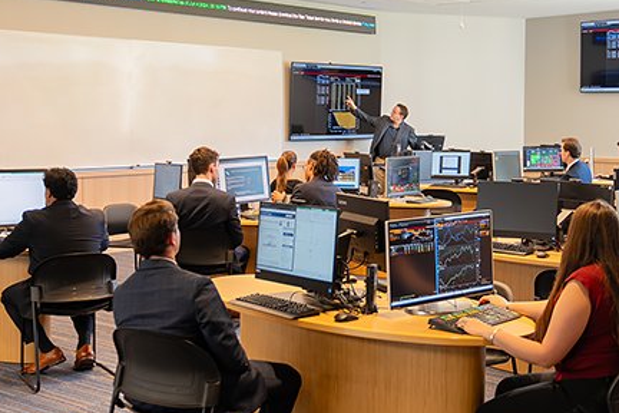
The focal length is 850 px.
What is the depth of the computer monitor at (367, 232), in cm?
427.7
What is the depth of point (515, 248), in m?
5.660
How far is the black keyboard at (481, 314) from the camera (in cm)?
357.2
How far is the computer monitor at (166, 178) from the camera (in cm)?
770.7
